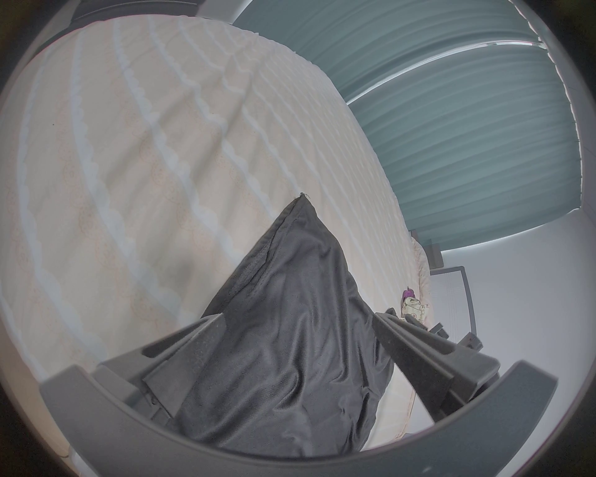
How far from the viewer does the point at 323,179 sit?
1.066ft

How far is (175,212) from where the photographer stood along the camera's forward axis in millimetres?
121

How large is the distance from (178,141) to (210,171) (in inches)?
2.01

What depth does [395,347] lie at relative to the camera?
61mm

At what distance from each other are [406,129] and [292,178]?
1413mm

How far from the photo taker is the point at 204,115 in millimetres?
154

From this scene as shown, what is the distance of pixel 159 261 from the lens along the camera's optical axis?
10.6 centimetres

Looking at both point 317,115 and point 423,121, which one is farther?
point 423,121

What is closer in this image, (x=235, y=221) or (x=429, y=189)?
(x=235, y=221)

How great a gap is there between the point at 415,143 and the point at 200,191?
1.585 metres

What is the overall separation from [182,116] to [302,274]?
0.810 feet

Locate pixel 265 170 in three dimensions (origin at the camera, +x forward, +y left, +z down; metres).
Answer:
(0.212, 0.045, -0.095)

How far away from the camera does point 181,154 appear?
0.131 m

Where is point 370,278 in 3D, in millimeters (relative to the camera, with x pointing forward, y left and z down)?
(386, -186, 102)

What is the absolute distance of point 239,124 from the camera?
19.3cm

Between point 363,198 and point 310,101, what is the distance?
1.152 ft

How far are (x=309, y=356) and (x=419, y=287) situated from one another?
1165 mm

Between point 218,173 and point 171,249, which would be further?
point 218,173

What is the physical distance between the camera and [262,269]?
0.170 metres

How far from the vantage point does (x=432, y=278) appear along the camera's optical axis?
1275 millimetres

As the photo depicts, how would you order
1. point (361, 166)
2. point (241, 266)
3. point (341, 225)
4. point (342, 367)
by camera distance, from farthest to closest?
point (361, 166)
point (341, 225)
point (342, 367)
point (241, 266)

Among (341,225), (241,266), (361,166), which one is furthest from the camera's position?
(361,166)

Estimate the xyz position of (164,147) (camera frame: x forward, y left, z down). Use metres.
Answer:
(0.118, 0.133, -0.091)
